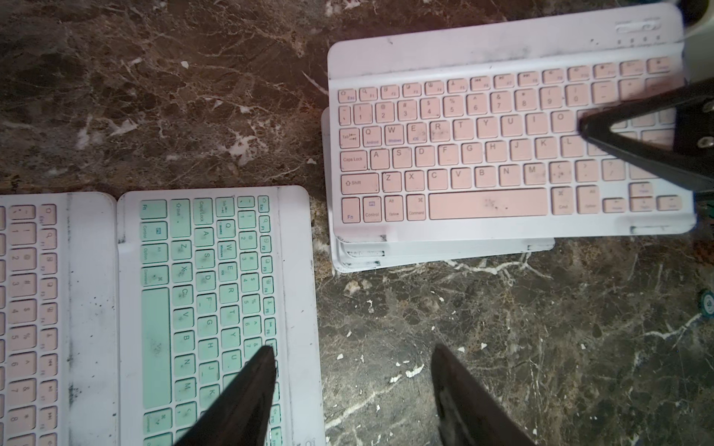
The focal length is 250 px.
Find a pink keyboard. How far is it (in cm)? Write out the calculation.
Pixel: (459, 147)
Endpoints: (508, 72), (514, 216)
Size in the image = sqrt((514 - 508)**2 + (216 - 72)**2) = 144 px
True size ~ 9.5 cm
Distance = focal length * true size / size in the image = 250 * 9.5 / 144 = 16.5 cm
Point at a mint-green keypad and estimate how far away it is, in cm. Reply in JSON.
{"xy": [154, 253], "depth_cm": 19.9}
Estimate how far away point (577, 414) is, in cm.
29.6
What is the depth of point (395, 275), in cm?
25.7
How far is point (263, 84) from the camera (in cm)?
24.1
